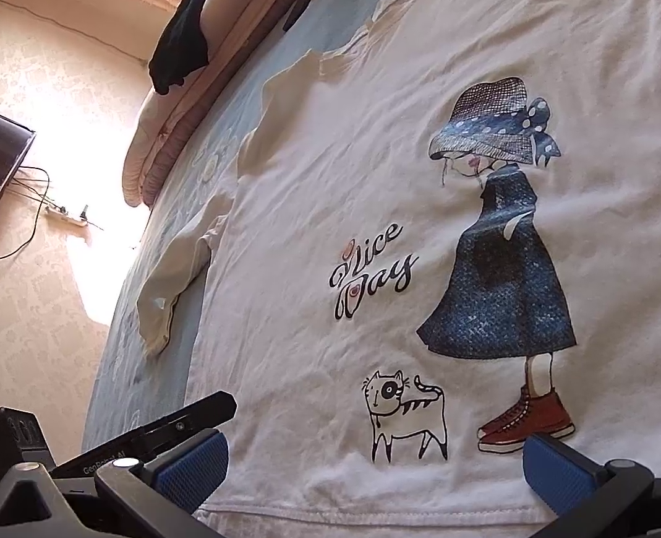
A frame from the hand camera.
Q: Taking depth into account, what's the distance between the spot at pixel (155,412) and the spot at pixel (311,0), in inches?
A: Approx. 30.2 in.
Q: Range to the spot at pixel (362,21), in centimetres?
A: Approx. 48.2 cm.
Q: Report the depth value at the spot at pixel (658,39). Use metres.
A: Approx. 0.141 m.
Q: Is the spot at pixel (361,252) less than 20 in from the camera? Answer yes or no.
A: Yes.
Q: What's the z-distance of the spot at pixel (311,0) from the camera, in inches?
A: Approx. 31.3 in.
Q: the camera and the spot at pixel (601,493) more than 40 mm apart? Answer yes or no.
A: Yes.
